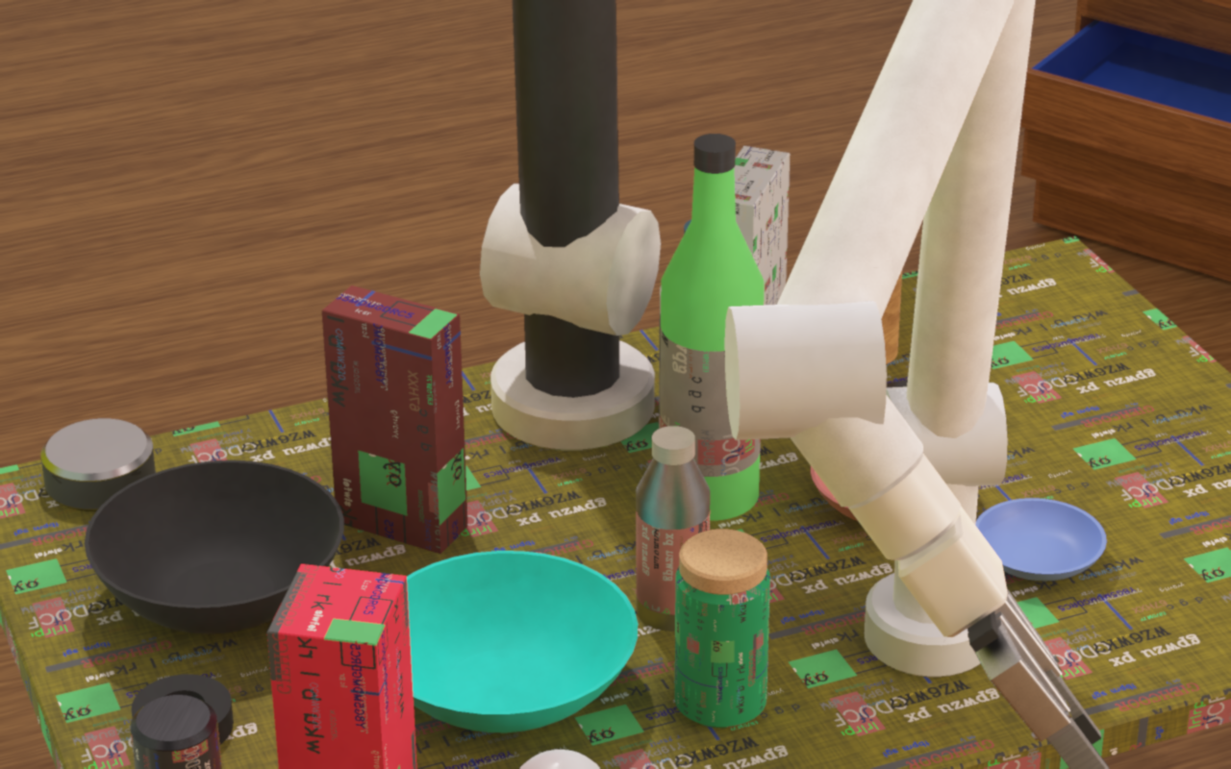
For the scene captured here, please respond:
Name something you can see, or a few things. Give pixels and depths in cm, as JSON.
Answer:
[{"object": "bowl", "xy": [514, 638], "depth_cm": 202.6}]

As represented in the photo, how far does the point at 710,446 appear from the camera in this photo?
2.125 metres

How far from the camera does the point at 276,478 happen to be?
2120 millimetres

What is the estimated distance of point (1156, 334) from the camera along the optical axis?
2.391 m

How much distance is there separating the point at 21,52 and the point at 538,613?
8.276 feet

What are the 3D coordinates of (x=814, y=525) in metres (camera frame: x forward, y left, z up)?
(2.155, -0.150, -0.106)

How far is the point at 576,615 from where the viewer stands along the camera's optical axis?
2019 millimetres

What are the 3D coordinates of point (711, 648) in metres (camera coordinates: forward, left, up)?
(1.907, -0.064, -0.176)

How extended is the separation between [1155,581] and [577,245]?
499 millimetres

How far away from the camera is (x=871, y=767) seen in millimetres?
1913

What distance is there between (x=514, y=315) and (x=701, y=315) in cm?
158.7

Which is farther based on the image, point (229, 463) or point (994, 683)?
point (229, 463)

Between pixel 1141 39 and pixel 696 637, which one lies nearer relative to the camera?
pixel 696 637

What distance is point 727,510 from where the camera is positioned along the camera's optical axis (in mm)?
2158

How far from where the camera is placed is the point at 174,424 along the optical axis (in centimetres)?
342.7

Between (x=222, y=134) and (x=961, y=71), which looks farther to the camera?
(x=222, y=134)

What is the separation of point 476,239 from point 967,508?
6.336 ft

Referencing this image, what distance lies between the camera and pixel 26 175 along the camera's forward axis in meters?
3.974
